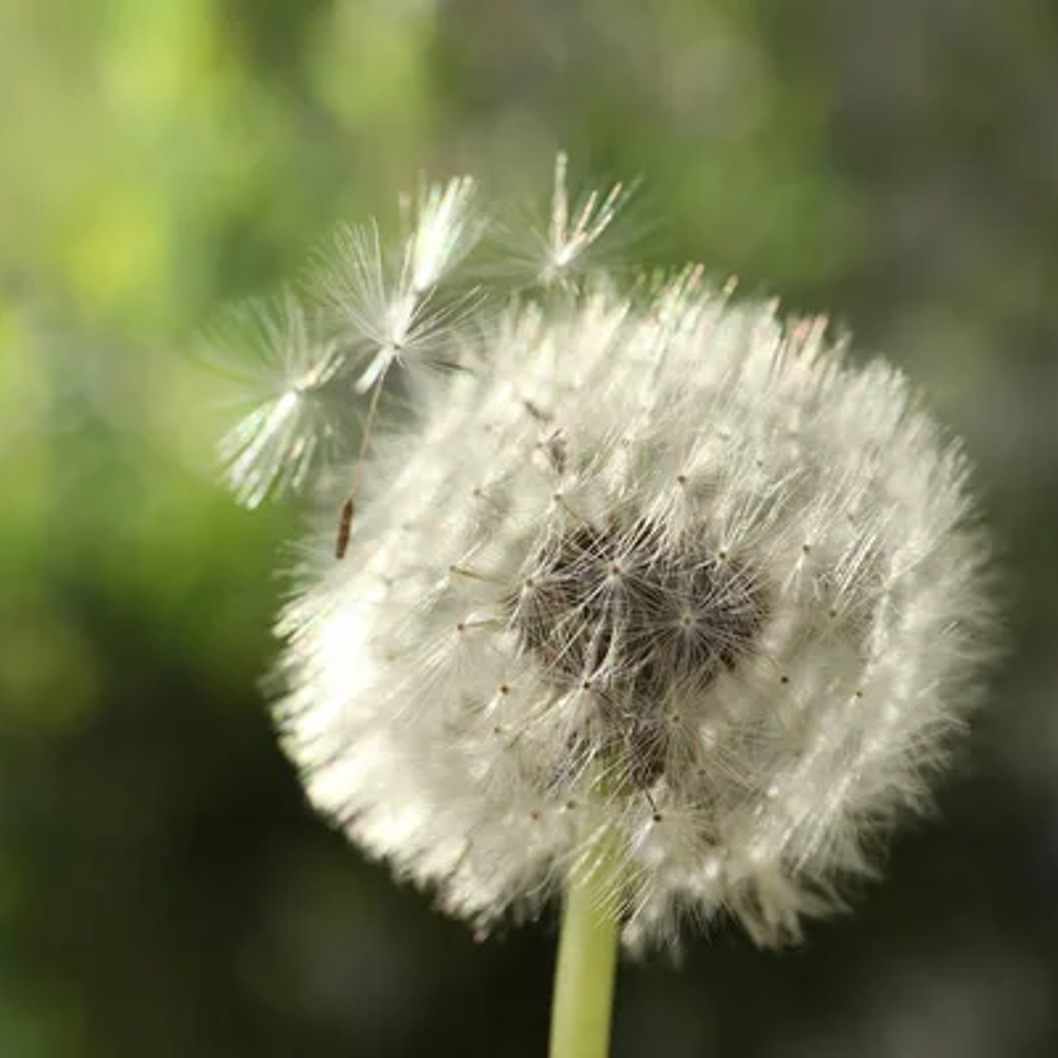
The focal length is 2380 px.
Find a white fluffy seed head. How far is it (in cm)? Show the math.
Pixel: (638, 614)
Endpoints: (300, 768), (961, 466)
Span in pixels = √((961 − 300)² + (768 − 466)²) = 727 px
True span ≈ 3.5 cm
Distance from the camera = focal length × true span / span in pixels = 2380 × 3.5 / 727 = 11.5 cm
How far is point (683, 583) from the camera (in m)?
0.113
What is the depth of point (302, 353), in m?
0.124
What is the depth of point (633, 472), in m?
0.114
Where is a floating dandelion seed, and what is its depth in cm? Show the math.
Pixel: (403, 300)
Endpoints: (337, 556), (448, 181)
Span in pixels = √((448 − 337)² + (556 − 181)²) = 391 px
True span ≈ 2.0 cm
Distance from the camera = focal length × true span / span in pixels = 2380 × 2.0 / 391 = 12.2 cm
